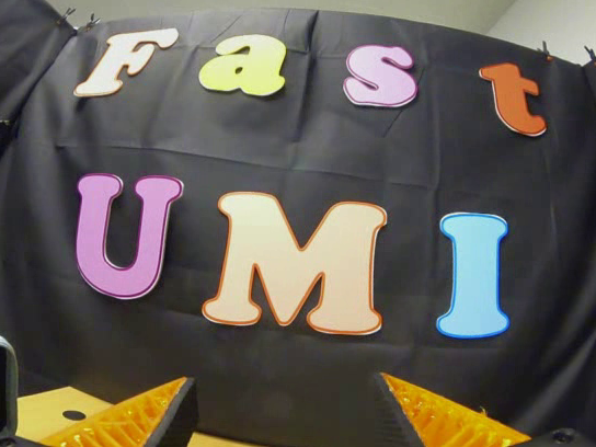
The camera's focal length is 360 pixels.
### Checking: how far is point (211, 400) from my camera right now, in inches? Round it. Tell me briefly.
It's about 26in away.

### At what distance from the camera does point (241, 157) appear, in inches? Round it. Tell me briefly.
Maybe 32in.

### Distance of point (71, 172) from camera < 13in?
no

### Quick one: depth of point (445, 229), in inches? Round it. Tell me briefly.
Approximately 29in.

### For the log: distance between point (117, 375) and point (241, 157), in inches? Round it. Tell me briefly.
Looks like 27in.

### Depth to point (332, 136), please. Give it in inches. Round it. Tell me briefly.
Its depth is about 33in.

